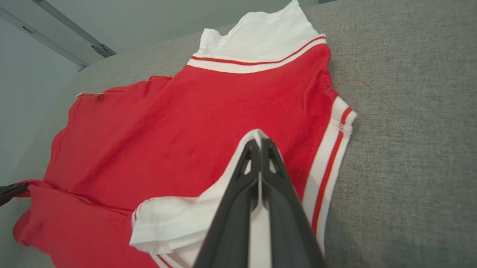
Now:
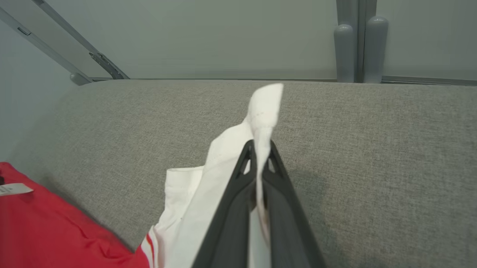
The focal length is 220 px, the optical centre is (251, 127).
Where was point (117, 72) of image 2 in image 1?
hidden
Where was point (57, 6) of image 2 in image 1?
[55, 2]
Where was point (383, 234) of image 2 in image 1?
[337, 83]
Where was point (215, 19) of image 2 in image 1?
out of view
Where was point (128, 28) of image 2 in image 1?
[122, 11]
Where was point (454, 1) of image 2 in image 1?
out of view
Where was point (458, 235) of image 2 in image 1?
[395, 68]
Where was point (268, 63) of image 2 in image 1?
hidden
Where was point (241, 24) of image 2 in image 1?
out of view
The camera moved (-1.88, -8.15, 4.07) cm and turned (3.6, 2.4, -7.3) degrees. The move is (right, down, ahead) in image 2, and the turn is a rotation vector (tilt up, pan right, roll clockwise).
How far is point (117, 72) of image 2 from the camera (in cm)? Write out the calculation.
In image 1: hidden, so can't triangulate
Estimated depth ≈ 94.6 cm
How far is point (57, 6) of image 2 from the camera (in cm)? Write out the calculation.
In image 1: (55, 2)
Lens distortion: too large to triangulate
Estimated depth ≈ 71.8 cm
